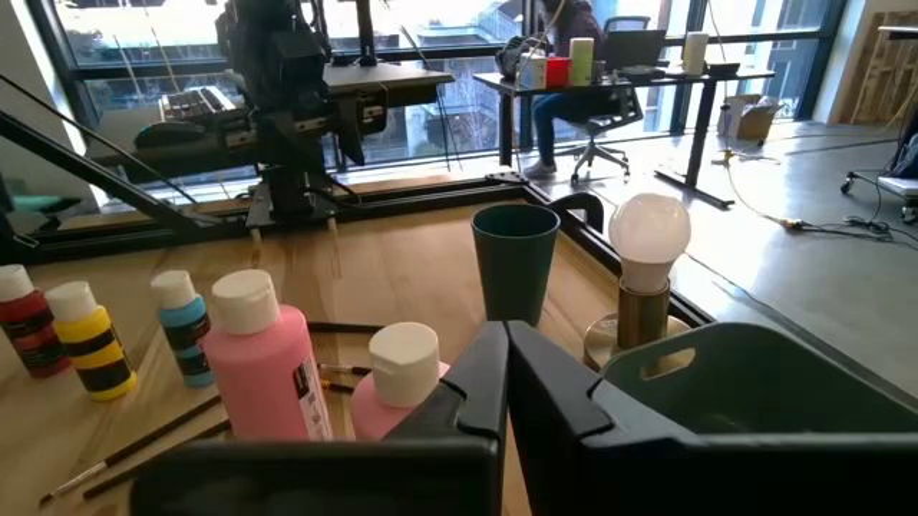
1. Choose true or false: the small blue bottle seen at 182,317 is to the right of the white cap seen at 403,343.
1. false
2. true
1
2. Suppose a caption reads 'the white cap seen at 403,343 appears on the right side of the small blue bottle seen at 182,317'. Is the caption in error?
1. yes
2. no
2
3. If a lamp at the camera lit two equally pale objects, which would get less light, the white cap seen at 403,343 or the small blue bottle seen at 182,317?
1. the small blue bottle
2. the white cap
1
